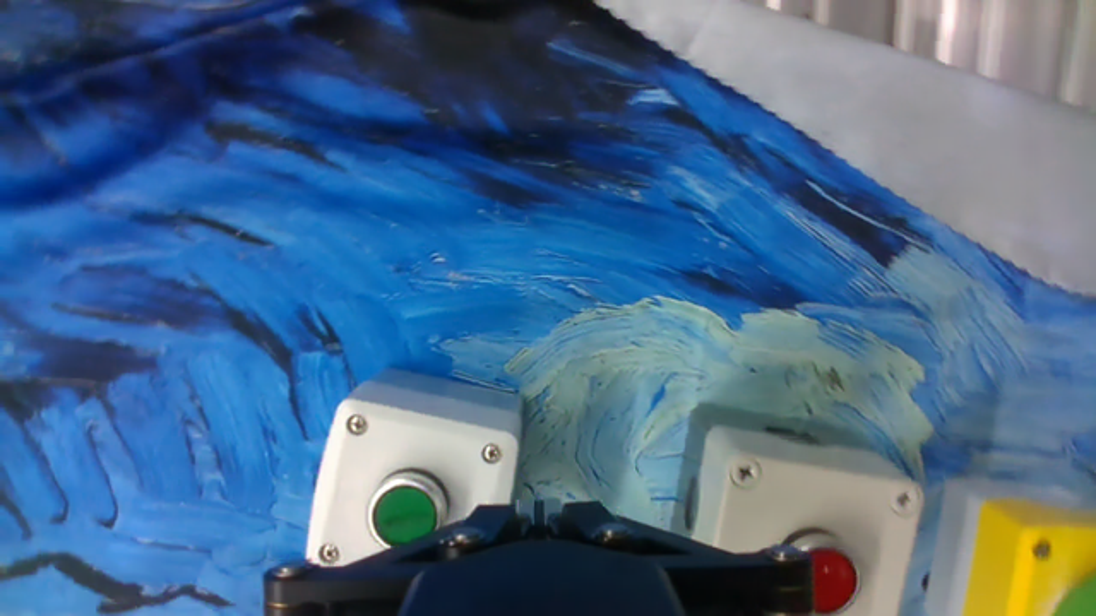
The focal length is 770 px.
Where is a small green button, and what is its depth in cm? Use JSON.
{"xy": [405, 514], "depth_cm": 28.6}
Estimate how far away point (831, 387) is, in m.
0.366
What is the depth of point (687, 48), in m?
0.342
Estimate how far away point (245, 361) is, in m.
0.367
